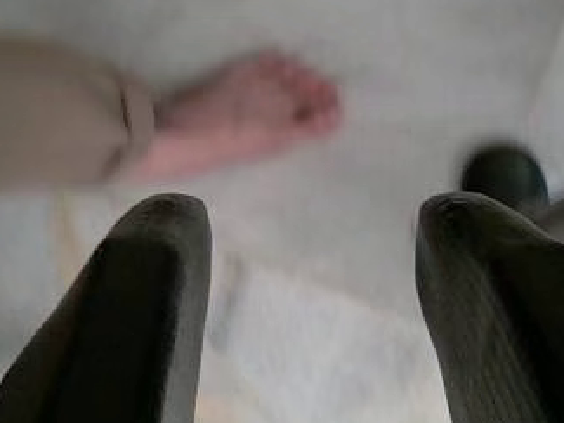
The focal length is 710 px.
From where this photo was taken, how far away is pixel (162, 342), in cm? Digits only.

6.5

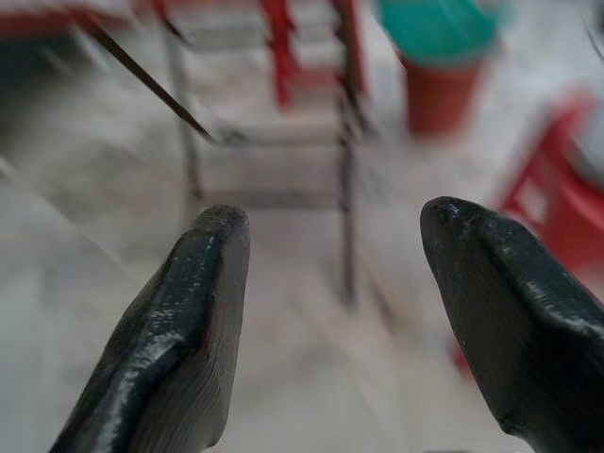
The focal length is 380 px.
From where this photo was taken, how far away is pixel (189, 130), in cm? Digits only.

89.3

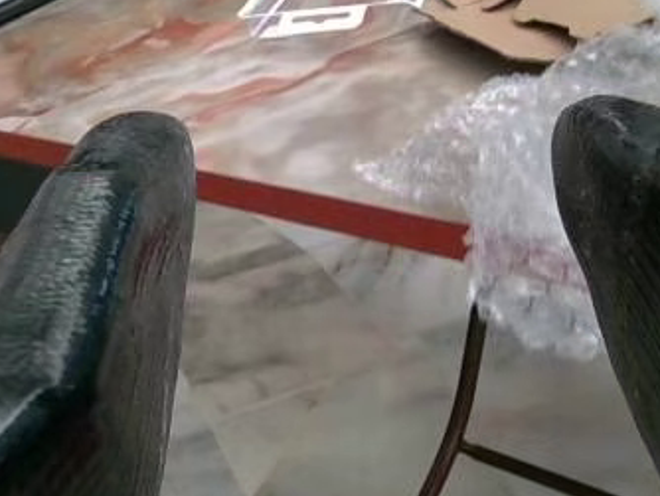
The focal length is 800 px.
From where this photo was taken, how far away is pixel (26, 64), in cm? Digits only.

57.5

